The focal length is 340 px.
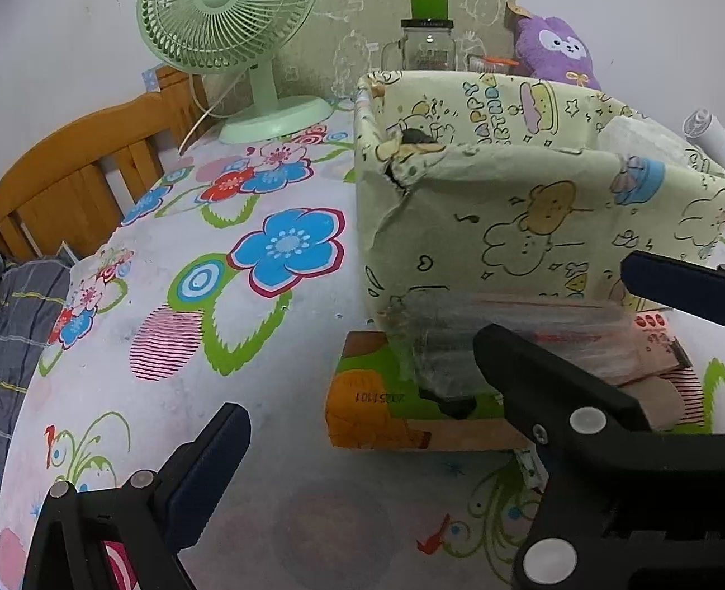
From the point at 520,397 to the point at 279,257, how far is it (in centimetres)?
18.8

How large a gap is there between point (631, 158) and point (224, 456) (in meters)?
0.17

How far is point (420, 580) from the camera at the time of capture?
3.59 inches

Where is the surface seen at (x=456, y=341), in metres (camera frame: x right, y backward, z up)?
(0.031, -0.112, -0.015)

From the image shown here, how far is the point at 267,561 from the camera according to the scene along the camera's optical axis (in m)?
0.10

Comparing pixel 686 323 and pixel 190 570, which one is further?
pixel 686 323

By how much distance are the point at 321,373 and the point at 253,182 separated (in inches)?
9.15

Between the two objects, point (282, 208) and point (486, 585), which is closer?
point (486, 585)

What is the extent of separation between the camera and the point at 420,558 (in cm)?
9.8

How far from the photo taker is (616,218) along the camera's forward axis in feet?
0.34

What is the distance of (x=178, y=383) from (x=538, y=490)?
181 mm

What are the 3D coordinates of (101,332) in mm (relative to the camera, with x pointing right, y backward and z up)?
(-192, -197, -24)

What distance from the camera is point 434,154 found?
0.09m

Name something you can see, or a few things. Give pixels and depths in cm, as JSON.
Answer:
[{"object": "fabric box", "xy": [527, 231], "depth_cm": 10.9}, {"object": "flower-print table", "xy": [287, 477], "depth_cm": 12.6}]

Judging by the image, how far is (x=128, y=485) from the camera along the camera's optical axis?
6.5 cm

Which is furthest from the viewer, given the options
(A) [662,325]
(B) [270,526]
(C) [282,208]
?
(C) [282,208]

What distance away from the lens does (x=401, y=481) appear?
121mm

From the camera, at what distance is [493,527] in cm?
10.1
